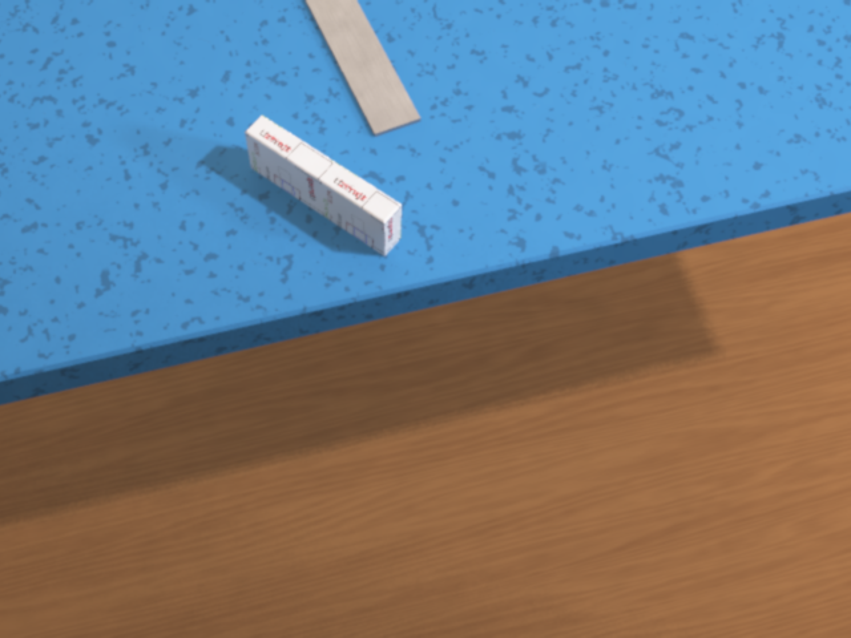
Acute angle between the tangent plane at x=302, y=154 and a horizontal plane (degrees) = 0
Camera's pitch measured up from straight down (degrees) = 28
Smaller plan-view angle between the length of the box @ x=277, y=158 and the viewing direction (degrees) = 56
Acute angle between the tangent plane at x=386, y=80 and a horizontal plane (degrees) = 0
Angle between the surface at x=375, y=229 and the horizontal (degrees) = 90
